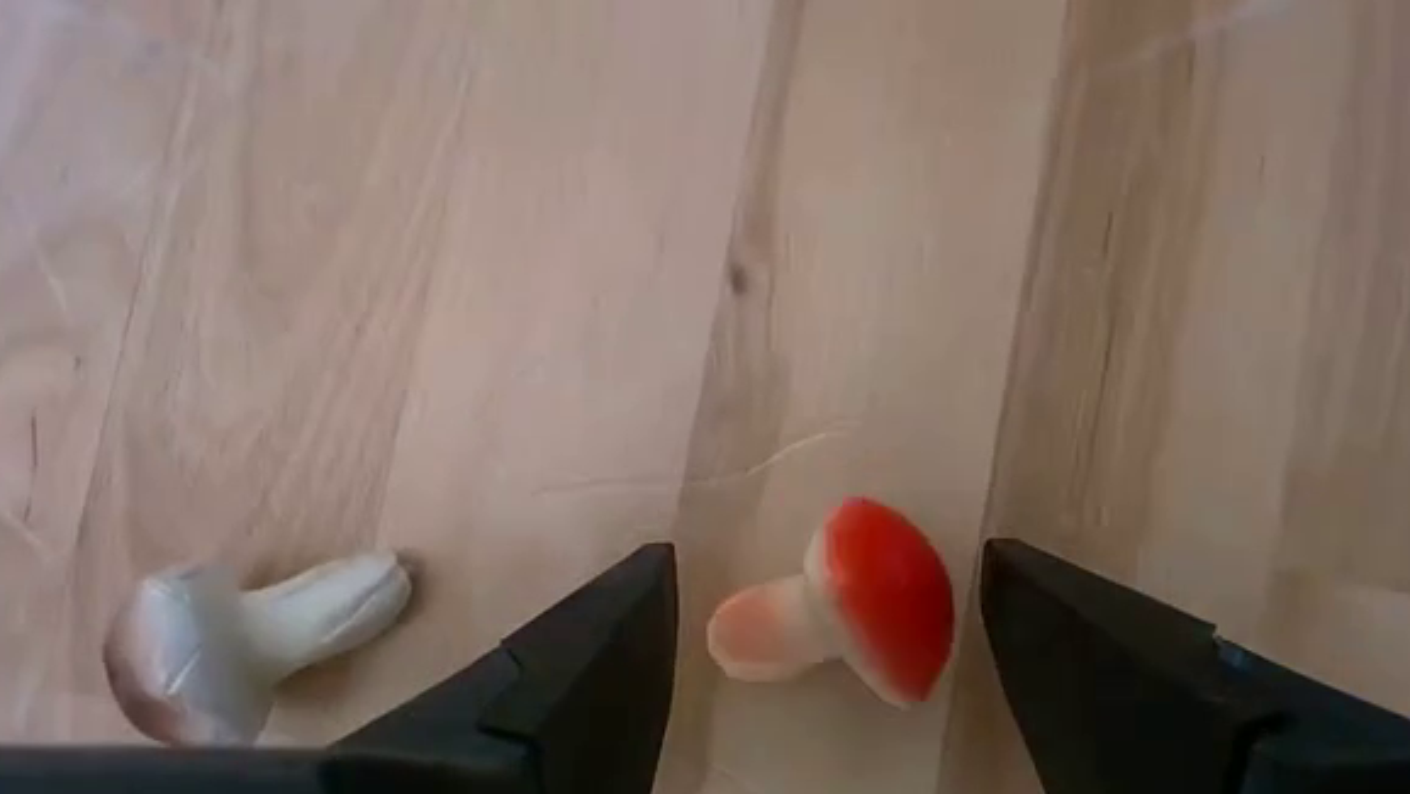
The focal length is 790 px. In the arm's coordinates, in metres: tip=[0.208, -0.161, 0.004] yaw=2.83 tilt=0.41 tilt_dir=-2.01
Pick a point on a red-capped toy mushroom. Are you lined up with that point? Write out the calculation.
Red-capped toy mushroom: at (848, 605)
Spot straight below the gripper: (824, 584)
Gap right in the image ~ 0.003 m
Gap up in the image ~ -0.002 m
Image right, in the arm's axes = (cos(yaw), sin(yaw)) = (cos(2.83), sin(2.83)) = (-0.952, 0.307)
Image up, in the arm's axes = (-sin(yaw), cos(yaw)) = (-0.307, -0.952)
Move = gap right * image right + gap up * image up = 0.003 * (-0.952, 0.307) + (-0.002) * (-0.307, -0.952) = (-0.002, 0.003) m
New position = tip + move = (0.208, -0.161) + (-0.002, 0.003) = (0.206, -0.158) m
Distance to move = sqrt((-0.002)**2 + 0.003**2) = 0.004 m
Lined up (within 0.02 m)? 0.004 < 0.02, so yes
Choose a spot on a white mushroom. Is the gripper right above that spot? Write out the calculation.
White mushroom: at (242, 639)
Spot straight below the gripper: (824, 584)
Gap right in the image ~ -0.079 m
Gap up in the image ~ -0.008 m
Image right, in the arm's axes = (cos(yaw), sin(yaw)) = (cos(2.83), sin(2.83)) = (-0.952, 0.307)
Image up, in the arm's axes = (-sin(yaw), cos(yaw)) = (-0.307, -0.952)
Move = gap right * image right + gap up * image up = -0.079 * (-0.952, 0.307) + (-0.008) * (-0.307, -0.952) = (0.078, -0.017) m
New position = tip + move = (0.208, -0.161) + (0.078, -0.017) = (0.286, -0.178) m
Distance to move = sqrt(0.078**2 + (-0.017)**2) = 0.080 m
Lined up (within 0.02 m)? 0.080 >= 0.02, so no
